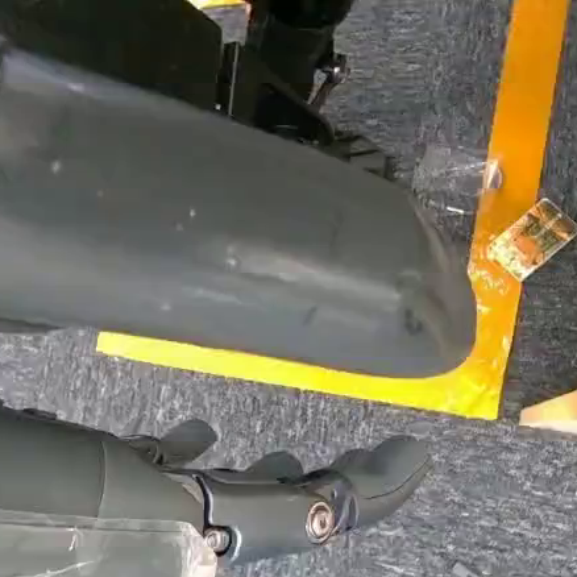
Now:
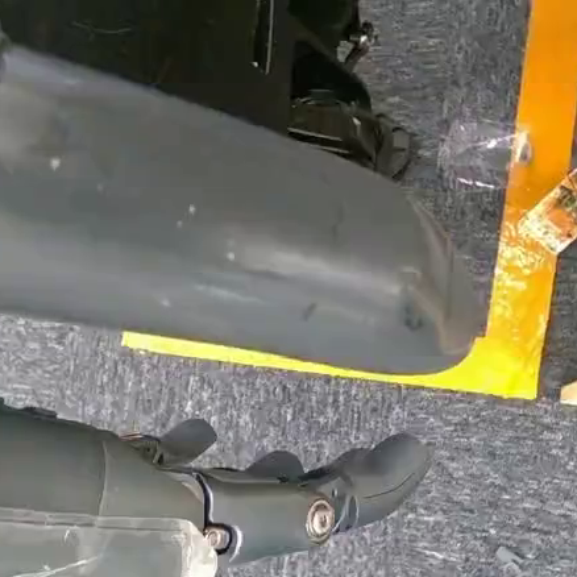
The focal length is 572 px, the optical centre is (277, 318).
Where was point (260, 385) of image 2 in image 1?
[231, 396]
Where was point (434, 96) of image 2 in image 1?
[411, 120]
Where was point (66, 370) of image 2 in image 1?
[40, 374]
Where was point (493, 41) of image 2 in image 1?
[469, 70]
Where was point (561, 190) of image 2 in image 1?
[529, 218]
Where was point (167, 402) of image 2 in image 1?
[139, 409]
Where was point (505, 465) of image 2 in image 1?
[465, 483]
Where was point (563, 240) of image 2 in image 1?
[528, 267]
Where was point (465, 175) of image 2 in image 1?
[438, 199]
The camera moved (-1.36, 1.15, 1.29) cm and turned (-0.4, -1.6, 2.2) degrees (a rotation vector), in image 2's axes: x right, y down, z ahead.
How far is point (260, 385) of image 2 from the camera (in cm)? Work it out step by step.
In image 1: (231, 396)
Lens distortion: small
With the camera's turn undone = (231, 396) rotated by (0.4, 1.6, -2.2) degrees = (250, 393)
Shift in x = 250 - 260 = -10 px
Pixels from centre = 250 - 277 = -27 px
Depth = (focal length · move right - pixels from centre · move ahead) / shift = (572 · (-1.36) - (-27) · 1.29) / (-10) = (-777.92 - (-34.83)) / (-10) = -743.09 / (-10) = 74.3 cm
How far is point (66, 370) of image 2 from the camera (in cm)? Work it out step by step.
In image 1: (40, 374)
Lens distortion: small
With the camera's turn undone = (40, 374) rotated by (0.4, 1.6, -2.2) degrees = (61, 378)
Shift in y = 378 - 370 = 8 px, too small to triangulate
Estimated depth ≈ 84.6 cm
